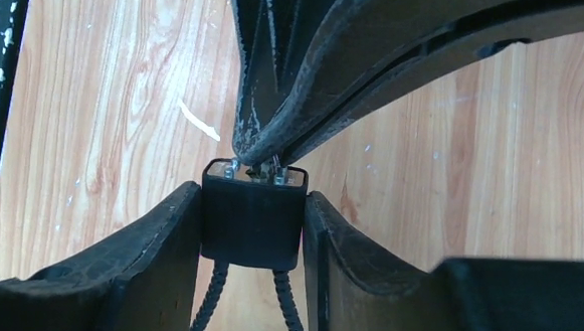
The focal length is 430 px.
| estimated 3D distance, the black block located at (x=254, y=230) to the spot at pixel (x=257, y=55) | 5.4 cm. |
| the black block located at (x=254, y=230) z distance from camera | 13.6 cm. |
| the spot at pixel (x=365, y=92) depth value | 8.7 cm. |
| depth reading for the spot at pixel (x=51, y=129) | 24.0 cm. |
| the spot at pixel (x=340, y=34) ↔ the spot at pixel (x=51, y=129) distance | 22.6 cm. |
| the spot at pixel (x=2, y=15) z-depth | 24.0 cm. |
| true distance the spot at pixel (x=108, y=174) to the spot at pixel (x=2, y=15) | 11.5 cm. |
